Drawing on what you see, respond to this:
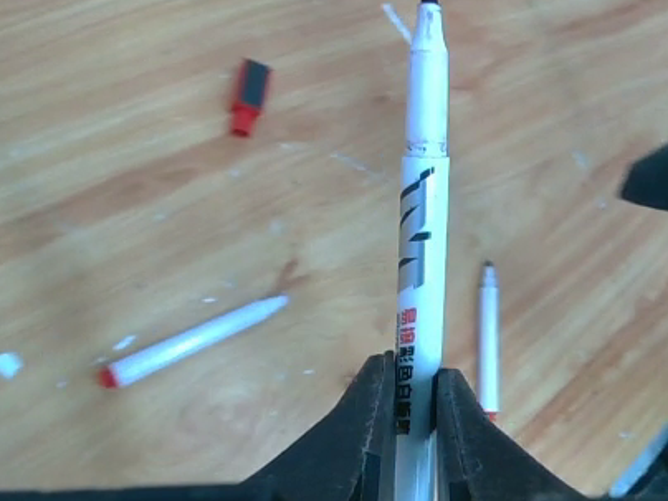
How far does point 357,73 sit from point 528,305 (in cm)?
15.8

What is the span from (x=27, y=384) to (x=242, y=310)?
8.4 cm

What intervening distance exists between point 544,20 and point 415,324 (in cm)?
34.6

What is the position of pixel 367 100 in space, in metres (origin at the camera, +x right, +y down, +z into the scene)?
(0.018, -0.077, 0.341)

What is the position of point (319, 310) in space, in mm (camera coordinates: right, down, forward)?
(-6, 28, 305)

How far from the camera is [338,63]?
0.34m

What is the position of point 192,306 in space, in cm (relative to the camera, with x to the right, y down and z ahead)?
(-5.9, 2.4, 28.1)

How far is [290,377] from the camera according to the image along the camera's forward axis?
11.49 inches

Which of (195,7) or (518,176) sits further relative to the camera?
(518,176)

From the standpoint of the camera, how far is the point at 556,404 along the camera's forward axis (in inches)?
13.91

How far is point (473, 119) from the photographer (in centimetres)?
37.0

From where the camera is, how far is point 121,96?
28.8cm

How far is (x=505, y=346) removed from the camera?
34.6cm

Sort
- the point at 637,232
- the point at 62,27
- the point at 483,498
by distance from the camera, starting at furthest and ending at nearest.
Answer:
the point at 637,232 → the point at 62,27 → the point at 483,498

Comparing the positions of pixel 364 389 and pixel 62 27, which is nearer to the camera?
pixel 364 389

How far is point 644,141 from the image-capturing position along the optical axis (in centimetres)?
43.5

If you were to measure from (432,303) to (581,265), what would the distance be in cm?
28.2

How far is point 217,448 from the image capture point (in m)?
0.27

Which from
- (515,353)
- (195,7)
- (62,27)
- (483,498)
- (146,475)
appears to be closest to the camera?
(483,498)

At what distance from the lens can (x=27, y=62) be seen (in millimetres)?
275

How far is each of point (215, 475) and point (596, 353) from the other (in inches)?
9.27

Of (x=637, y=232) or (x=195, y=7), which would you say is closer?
(x=195, y=7)
